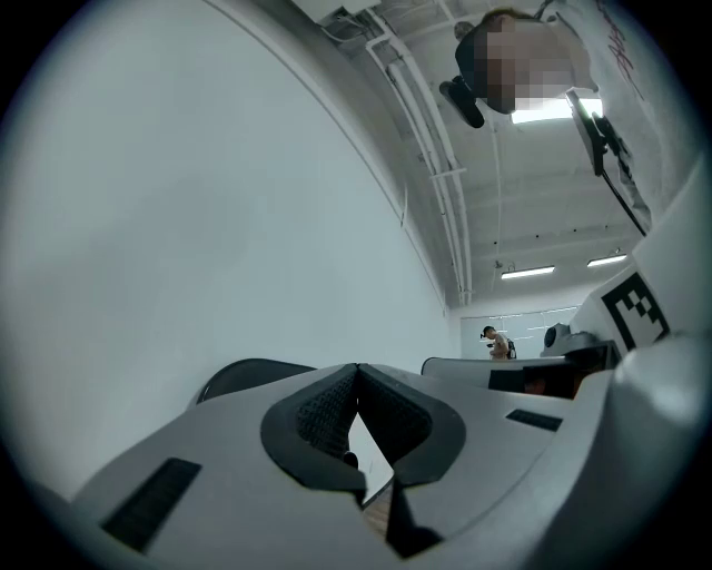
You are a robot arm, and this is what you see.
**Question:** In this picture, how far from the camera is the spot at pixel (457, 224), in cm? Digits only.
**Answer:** 194.1

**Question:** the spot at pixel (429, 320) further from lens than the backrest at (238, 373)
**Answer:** Yes

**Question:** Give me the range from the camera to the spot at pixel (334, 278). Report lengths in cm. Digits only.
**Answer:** 61.8

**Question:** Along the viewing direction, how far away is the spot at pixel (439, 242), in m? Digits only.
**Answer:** 3.093

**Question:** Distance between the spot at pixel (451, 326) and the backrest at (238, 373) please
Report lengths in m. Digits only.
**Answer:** 4.446

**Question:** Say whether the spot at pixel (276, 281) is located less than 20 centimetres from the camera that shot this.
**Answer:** No

